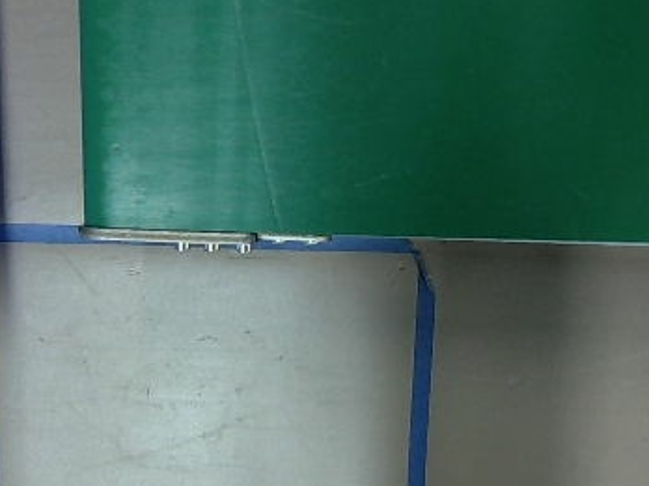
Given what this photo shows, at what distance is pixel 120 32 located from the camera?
0.39 metres

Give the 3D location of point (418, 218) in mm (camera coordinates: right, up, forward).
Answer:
(42, 11, 391)

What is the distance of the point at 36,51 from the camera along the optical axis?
45.7cm

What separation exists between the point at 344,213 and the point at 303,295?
0.09 metres

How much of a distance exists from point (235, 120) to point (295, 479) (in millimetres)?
207

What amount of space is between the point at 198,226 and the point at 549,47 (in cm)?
17.4

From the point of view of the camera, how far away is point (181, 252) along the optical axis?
0.47 metres

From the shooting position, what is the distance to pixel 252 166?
1.284 ft

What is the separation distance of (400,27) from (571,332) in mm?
191

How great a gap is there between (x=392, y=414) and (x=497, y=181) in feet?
0.50

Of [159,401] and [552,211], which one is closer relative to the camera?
[552,211]

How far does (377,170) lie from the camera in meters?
0.39

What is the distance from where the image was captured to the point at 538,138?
1.273 ft

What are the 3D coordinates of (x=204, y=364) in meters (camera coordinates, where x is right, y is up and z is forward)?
(-0.066, -0.066, 0.471)

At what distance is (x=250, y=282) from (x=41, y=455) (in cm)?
15.4

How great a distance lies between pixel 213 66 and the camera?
15.29 inches

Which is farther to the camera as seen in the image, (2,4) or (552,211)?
(2,4)

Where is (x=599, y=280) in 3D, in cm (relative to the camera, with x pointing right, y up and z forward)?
(14.8, -2.0, 46.2)

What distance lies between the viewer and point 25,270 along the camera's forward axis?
46.8 cm

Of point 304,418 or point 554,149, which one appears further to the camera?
point 304,418

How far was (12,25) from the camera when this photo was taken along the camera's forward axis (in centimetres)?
45.6
